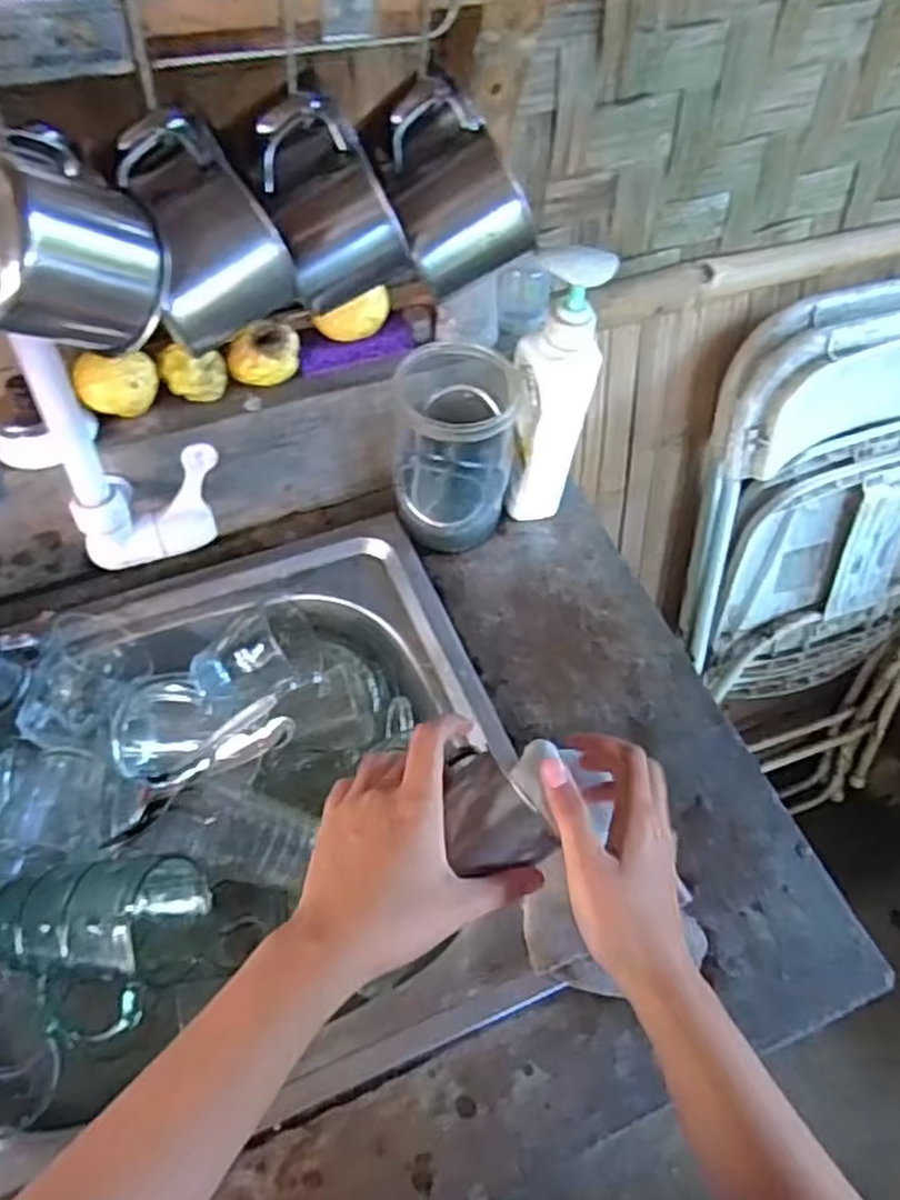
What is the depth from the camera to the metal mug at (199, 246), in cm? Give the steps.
Edges: (137, 122), (247, 326)
Physical size across the line of sight ≈ 10.7 cm
Apparent size = √((247 − 137)² + (326 − 122)²) = 232 px
Focal length ≈ 800 px
Depth = focal length × physical size / apparent size = 800 × 10.7 / 232 = 36.9 cm
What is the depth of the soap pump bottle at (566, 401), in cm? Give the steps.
Edges: (578, 247), (528, 522)
Physical size across the line of sight ≈ 22.1 cm
Apparent size = √((578 − 528)² + (522 − 247)²) = 280 px
Depth = focal length × physical size / apparent size = 800 × 22.1 / 280 = 63.1 cm
